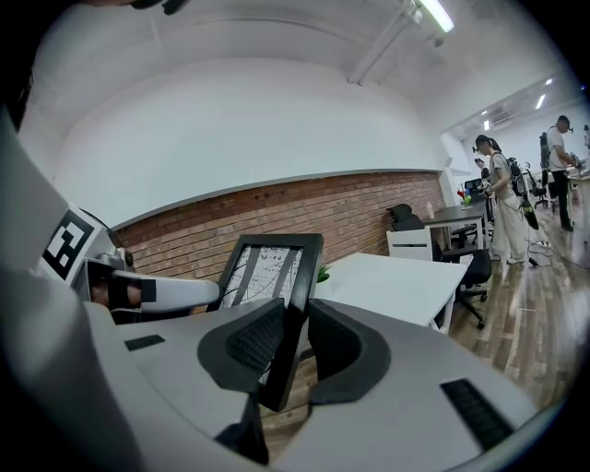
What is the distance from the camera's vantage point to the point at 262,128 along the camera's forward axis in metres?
0.869

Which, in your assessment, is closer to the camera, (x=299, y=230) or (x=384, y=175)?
(x=299, y=230)

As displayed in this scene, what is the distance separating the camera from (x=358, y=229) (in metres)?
1.185

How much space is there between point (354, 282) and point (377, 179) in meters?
1.208

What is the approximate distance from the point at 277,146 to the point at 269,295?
1028 millimetres

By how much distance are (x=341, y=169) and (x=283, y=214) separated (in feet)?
1.924

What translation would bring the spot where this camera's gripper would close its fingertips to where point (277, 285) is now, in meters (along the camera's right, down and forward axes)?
(-0.009, -0.005, 0.016)

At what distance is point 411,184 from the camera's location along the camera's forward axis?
1509 mm

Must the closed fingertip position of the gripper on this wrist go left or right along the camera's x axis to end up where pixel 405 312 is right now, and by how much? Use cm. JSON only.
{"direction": "right", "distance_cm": 33.5}

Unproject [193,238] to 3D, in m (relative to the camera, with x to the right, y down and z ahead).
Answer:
(-0.702, 0.038, 0.833)

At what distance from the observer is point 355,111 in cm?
115.9

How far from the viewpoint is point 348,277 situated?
27.98 inches

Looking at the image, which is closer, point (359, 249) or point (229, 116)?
point (229, 116)

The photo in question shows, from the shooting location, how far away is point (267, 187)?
3.276 ft

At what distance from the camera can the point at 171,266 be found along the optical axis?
771 mm

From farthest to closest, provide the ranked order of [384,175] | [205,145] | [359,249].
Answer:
[384,175] > [359,249] > [205,145]

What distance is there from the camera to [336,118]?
1.068 metres

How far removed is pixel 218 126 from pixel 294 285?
1.176m

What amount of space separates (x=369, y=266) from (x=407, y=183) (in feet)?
4.961

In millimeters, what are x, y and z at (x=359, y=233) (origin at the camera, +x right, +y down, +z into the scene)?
(567, 8, 1184)

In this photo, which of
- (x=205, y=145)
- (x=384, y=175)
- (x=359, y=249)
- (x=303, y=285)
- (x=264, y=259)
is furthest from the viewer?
(x=384, y=175)

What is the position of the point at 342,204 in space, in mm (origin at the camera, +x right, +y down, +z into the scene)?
(406, -248, 1162)

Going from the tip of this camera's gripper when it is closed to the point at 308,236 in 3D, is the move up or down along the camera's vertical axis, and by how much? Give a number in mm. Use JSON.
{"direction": "up", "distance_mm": 50}

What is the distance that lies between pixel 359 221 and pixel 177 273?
59.58 inches

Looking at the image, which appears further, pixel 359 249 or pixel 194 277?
pixel 359 249

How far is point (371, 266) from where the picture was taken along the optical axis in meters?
0.749

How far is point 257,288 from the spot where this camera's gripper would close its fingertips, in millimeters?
36
